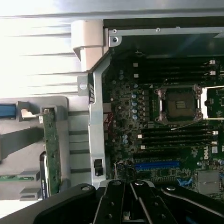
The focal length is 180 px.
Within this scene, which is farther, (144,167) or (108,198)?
(144,167)

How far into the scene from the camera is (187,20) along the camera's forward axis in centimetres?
20.9

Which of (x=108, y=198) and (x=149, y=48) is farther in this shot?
(x=149, y=48)

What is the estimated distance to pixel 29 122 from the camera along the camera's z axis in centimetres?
37.2

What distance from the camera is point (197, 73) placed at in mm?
355

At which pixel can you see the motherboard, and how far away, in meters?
(177,140), 0.358 meters

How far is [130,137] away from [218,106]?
0.187m

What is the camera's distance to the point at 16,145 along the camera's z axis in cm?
28.4

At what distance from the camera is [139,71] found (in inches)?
13.89

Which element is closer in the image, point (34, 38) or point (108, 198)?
point (108, 198)

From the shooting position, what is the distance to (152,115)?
1.180 feet

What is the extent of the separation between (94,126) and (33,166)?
0.768ft

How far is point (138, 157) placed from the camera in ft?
1.175

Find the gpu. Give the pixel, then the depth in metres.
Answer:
(51, 154), 0.312 metres

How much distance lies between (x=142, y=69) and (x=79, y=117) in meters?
0.156

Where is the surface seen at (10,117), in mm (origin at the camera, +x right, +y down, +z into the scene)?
(-177, 9, 321)

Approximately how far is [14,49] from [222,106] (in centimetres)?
43.4

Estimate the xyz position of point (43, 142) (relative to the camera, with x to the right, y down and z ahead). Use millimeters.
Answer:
(-139, 62, 373)

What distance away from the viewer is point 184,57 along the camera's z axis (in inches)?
13.95
